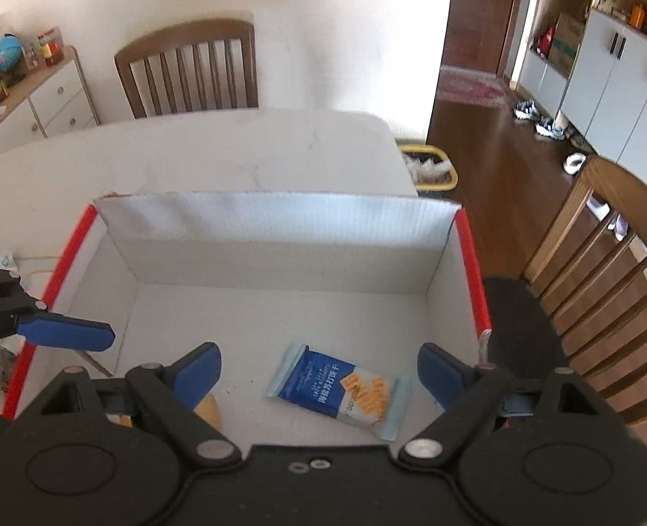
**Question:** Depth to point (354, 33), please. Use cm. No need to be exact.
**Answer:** ~95 centimeters

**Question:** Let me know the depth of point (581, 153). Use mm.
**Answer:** ~1754 millimeters

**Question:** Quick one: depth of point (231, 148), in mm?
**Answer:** ~452 millimeters

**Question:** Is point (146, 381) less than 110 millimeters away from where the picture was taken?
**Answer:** yep

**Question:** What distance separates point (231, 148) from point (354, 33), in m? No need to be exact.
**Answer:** ~0.78 meters

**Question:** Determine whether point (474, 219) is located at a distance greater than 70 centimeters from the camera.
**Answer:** yep

